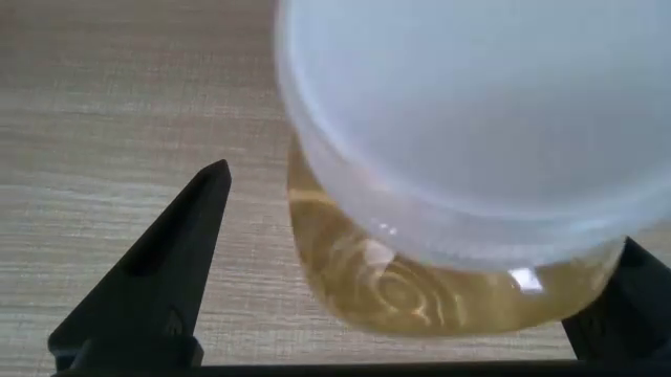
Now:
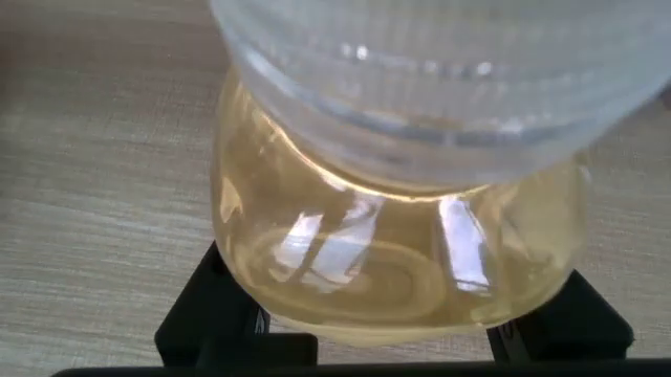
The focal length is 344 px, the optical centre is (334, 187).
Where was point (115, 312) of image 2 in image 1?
[84, 284]
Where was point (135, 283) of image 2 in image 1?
[102, 254]
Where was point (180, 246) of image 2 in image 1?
[145, 214]
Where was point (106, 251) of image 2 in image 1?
[67, 226]
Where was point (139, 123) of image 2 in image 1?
[89, 91]
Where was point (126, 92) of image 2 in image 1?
[71, 60]
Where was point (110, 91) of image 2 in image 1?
[53, 59]
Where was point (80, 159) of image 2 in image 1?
[28, 134]
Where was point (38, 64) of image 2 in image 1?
out of view
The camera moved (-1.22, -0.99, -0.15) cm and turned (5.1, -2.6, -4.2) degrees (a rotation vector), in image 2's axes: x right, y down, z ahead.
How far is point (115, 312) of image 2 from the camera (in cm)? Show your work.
In image 1: (84, 284)
Lens distortion: small
With the camera's turn undone = (84, 284) rotated by (-5.1, 2.6, 4.2) degrees = (93, 296)
Parallax in x = 93 − 115 = -22 px
Pixels from centre = 93 − 334 = -241 px
Depth = (focal length × move right − pixels from centre × move ahead) / parallax = (344 × (-1.22) − (-241) × (-0.15)) / (-22) = (-419.68 − 36.15) / (-22) = -455.83 / (-22) = 20.7 cm
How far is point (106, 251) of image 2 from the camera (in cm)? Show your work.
In image 1: (67, 226)
Lens distortion: small
With the camera's turn undone = (67, 226) rotated by (-5.1, 2.6, 4.2) degrees = (85, 237)
Parallax in x = 85 − 106 = -21 px
Pixels from centre = 85 − 334 = -249 px
Depth = (focal length × move right − pixels from centre × move ahead) / parallax = (344 × (-1.22) − (-249) × (-0.15)) / (-21) = (-419.68 − 37.35) / (-21) = -457.03 / (-21) = 21.8 cm
